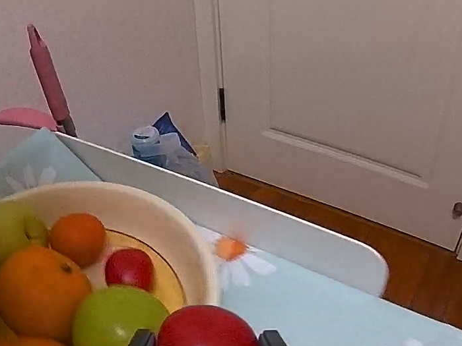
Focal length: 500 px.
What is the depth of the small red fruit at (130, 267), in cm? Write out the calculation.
Physical size ≈ 3.0 cm
Edges: (105, 263), (154, 271)
Size in the image = sqrt((154 - 105)^2 + (271 - 263)^2) = 50 px
Depth = focal length * physical size / size in the image = 500 * 3.0 / 50 = 30.0 cm
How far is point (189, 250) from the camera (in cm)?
29.1
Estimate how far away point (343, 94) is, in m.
1.170
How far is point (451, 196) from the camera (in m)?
1.165
